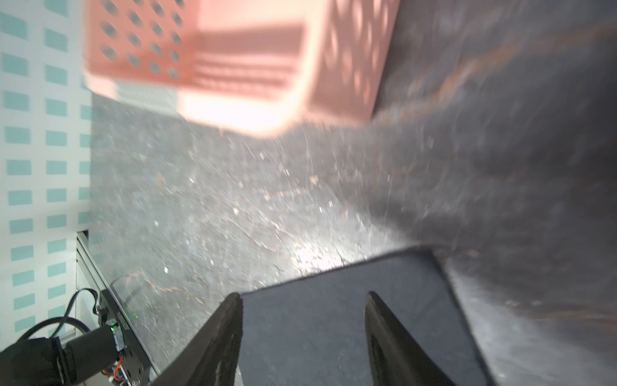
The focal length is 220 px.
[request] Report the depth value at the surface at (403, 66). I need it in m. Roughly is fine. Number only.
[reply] 0.12
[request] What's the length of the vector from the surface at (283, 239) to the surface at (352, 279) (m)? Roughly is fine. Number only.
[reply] 0.06
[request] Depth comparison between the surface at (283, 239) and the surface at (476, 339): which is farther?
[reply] surface at (283, 239)
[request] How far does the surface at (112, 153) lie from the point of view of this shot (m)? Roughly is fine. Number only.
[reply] 0.37
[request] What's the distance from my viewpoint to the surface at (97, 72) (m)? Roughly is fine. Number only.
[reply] 0.17
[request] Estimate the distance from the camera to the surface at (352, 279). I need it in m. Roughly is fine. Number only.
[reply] 0.14
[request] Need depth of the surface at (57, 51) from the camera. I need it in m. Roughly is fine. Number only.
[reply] 0.43
